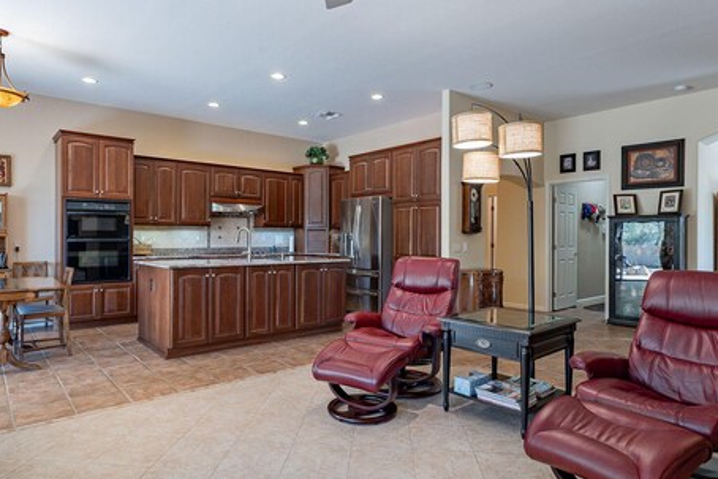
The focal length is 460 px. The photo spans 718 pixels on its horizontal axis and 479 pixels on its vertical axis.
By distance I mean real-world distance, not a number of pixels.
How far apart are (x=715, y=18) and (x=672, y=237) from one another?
2.97 metres

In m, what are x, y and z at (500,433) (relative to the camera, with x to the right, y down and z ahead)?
(0.88, 1.22, 2.91)

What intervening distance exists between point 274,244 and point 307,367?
14.6 ft

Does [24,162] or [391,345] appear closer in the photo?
[391,345]

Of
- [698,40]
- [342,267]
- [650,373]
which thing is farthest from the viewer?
[342,267]

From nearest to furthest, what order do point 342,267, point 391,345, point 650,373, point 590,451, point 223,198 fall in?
1. point 590,451
2. point 650,373
3. point 391,345
4. point 342,267
5. point 223,198

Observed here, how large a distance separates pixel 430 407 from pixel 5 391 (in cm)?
324

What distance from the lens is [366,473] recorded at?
2.39 m

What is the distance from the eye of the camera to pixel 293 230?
8517 mm

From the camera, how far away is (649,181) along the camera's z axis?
6.18 metres

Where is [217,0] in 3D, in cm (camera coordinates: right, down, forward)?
(-110, -185, 347)

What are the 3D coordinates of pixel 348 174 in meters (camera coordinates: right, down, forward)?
(-0.19, -1.11, 7.80)

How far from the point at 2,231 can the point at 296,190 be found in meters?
4.35

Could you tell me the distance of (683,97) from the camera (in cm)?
587

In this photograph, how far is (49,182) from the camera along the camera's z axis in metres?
5.96

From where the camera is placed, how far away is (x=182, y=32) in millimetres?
4018

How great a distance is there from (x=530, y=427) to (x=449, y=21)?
3208 mm

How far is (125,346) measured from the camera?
15.9 feet

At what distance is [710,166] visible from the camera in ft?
20.4

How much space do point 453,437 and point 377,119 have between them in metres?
5.40

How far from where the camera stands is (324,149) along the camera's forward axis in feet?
27.3

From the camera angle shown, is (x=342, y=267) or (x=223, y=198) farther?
(x=223, y=198)

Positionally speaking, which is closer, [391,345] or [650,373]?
[650,373]
